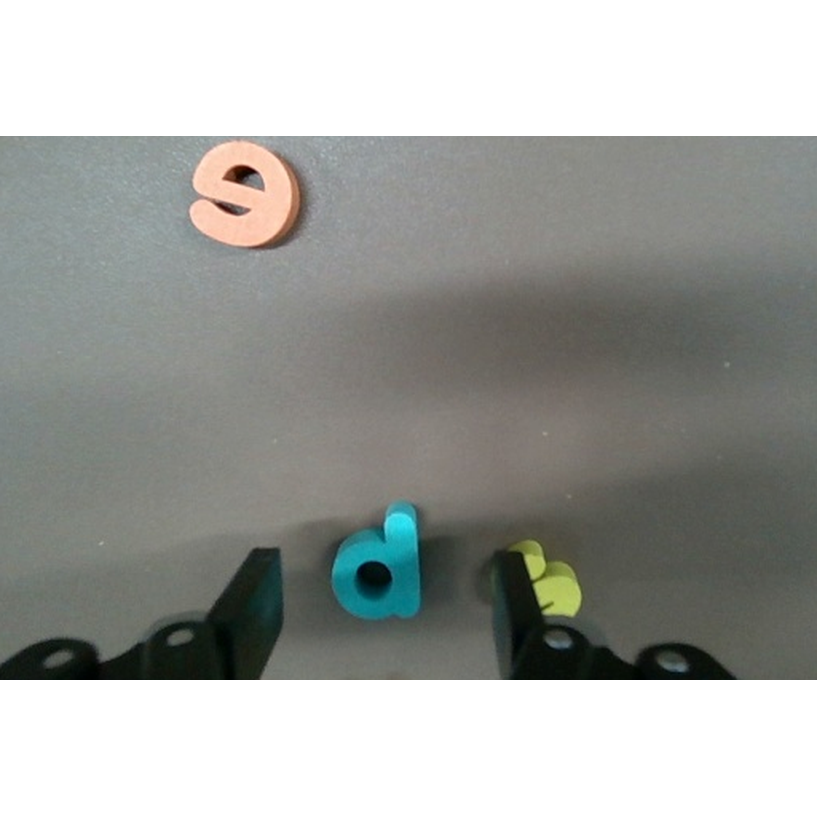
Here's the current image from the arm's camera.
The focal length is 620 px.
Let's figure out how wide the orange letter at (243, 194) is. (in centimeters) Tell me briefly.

Looks like 2.7 cm.

